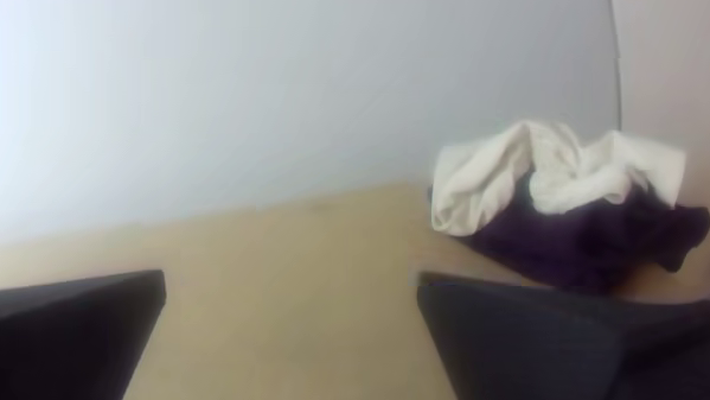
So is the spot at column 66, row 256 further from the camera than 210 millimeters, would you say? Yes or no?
Yes.
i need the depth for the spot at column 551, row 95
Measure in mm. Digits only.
657
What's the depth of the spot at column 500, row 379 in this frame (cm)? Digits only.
7
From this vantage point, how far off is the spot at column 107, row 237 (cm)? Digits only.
55
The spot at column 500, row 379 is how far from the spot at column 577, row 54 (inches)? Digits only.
29
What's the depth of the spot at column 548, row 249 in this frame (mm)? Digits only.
287
